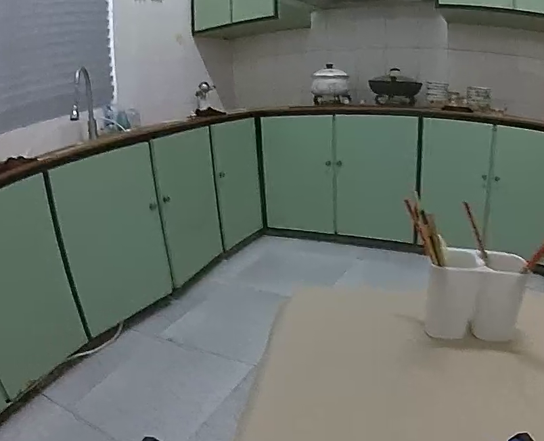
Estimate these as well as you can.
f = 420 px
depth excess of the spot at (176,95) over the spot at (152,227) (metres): 0.80
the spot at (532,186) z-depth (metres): 1.70
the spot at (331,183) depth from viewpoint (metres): 2.26
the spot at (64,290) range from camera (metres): 1.37
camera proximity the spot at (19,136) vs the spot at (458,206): spot at (19,136)
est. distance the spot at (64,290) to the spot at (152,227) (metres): 0.47
